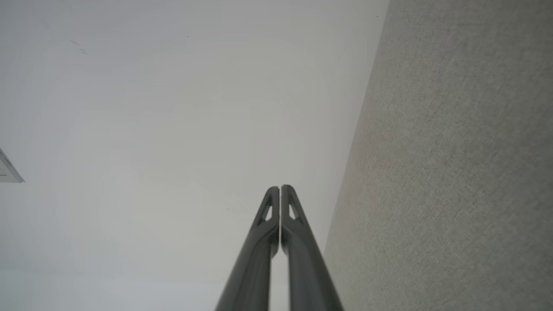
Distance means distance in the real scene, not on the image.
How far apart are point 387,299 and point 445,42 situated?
27.7cm

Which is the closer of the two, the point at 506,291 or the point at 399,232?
the point at 506,291

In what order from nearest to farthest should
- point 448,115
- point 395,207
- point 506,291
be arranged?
point 506,291, point 448,115, point 395,207

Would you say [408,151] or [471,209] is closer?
[471,209]

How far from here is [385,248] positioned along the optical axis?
256mm

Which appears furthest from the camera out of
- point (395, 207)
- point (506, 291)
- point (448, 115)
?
point (395, 207)

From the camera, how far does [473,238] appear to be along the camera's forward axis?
0.143 meters

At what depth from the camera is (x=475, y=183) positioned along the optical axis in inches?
5.62

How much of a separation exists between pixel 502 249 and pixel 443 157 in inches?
2.92

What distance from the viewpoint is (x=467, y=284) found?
14.6 centimetres

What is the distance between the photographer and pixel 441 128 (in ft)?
0.573

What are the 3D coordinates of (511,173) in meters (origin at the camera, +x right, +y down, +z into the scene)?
(0.140, 0.011, 0.120)

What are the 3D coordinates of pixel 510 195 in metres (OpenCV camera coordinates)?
(0.140, 0.024, 0.120)

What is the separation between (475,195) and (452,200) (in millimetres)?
21

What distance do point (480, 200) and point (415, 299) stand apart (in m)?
0.125

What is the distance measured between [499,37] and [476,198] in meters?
0.106

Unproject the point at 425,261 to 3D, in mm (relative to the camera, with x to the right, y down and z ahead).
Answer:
(135, 96, 187)

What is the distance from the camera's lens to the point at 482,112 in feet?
0.455

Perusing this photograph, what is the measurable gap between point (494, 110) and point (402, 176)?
11.0 cm

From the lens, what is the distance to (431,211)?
7.21 inches

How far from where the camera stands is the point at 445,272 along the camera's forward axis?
166 mm

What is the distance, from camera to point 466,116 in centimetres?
15.1

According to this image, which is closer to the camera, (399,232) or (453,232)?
(453,232)
